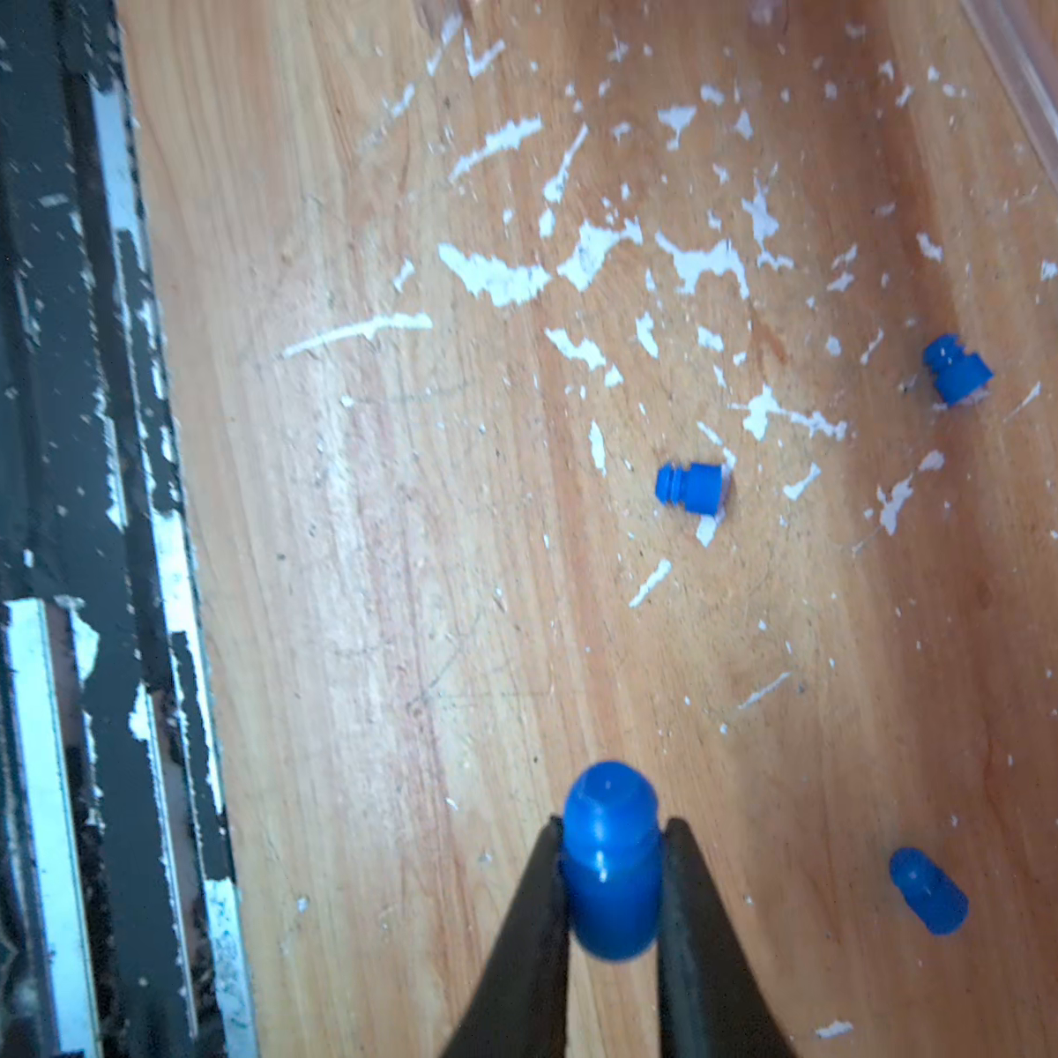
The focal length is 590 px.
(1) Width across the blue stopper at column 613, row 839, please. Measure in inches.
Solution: Around 0.5 inches
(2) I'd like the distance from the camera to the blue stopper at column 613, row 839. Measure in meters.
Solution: Around 0.081 meters
